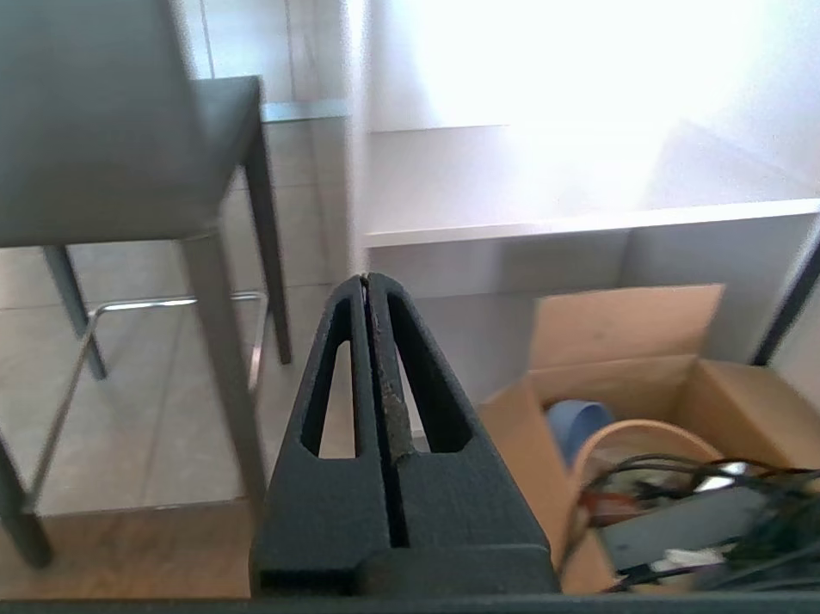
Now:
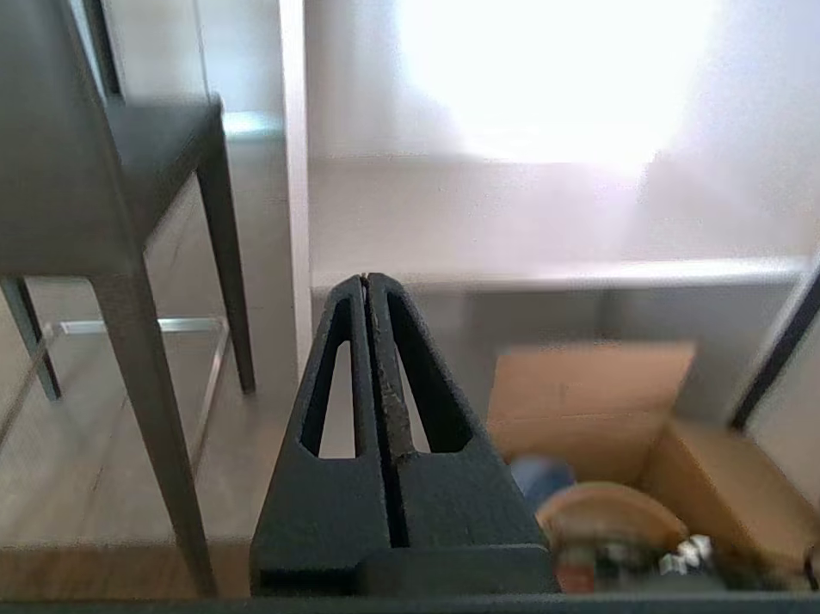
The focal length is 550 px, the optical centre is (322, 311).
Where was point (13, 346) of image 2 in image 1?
[54, 332]
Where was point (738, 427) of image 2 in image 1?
[761, 365]
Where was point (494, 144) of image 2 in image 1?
[518, 112]
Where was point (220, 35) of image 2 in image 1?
[226, 26]
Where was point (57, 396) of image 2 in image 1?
[103, 376]
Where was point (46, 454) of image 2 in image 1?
[100, 429]
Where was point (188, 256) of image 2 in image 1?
hidden
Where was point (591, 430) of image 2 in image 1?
[624, 373]
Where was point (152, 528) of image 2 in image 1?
[211, 490]
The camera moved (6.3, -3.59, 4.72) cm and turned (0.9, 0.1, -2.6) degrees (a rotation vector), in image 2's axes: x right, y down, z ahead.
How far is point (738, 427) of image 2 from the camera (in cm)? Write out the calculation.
Match in image 1: (761, 365)
Lens distortion: too large to triangulate
Estimated depth ≈ 68.9 cm
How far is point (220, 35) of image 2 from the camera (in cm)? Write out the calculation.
Match in image 1: (226, 26)
Lens distortion: small
Without the rotation = (226, 26) rotated by (-0.9, -0.1, 2.6) degrees = (239, 33)
Disparity in x = 239 - 220 = 19 px
Pixels from centre = 239 - 322 = -83 px
Depth = (focal length · move right - pixels from centre · move ahead) / disparity = (550 · 6.3 - (-83) · 4.72) / 19 = (3465 - (-391.76)) / 19 = 3856.76 / 19 = 203.0 cm
